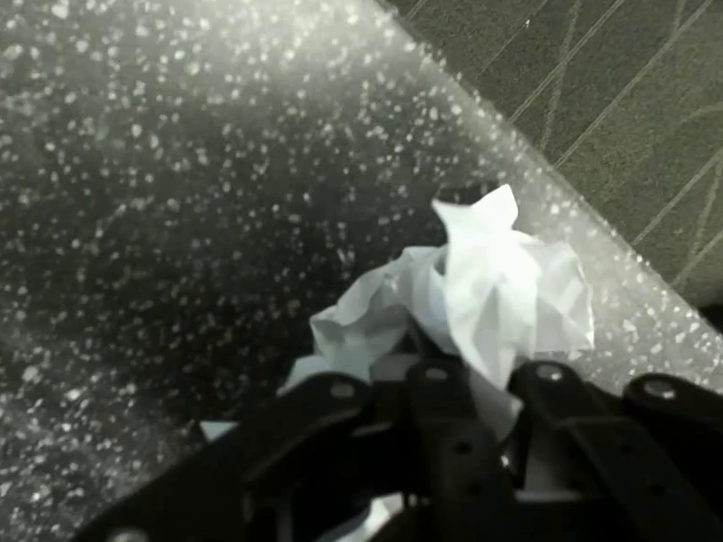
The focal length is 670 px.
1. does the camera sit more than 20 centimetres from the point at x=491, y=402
No.
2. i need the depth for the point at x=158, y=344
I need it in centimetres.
Roughly 17.2 centimetres.
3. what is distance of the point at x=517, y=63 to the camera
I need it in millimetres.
Roughly 1039 millimetres.
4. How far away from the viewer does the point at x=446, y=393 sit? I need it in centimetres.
Approximately 11.7 centimetres.
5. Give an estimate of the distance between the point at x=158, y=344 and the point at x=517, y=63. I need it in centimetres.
Somewhere around 97.7 centimetres.
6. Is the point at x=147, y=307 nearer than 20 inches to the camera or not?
Yes.
